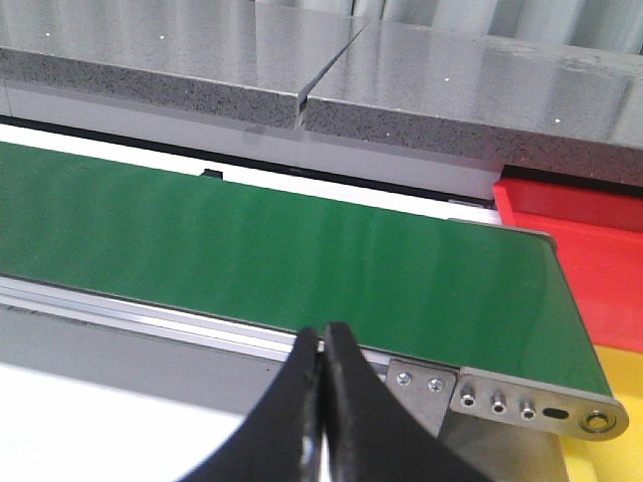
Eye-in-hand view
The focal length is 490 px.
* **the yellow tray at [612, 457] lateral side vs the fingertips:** Right.
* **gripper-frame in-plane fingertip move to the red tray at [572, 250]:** Right: 240 millimeters; down: 118 millimeters.
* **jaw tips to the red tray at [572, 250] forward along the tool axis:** 350 millimeters.
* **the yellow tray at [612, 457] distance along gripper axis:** 128 millimeters.
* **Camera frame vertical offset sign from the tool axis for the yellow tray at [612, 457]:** Down.
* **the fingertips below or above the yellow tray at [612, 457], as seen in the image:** Above.
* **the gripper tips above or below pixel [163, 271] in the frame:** Below.
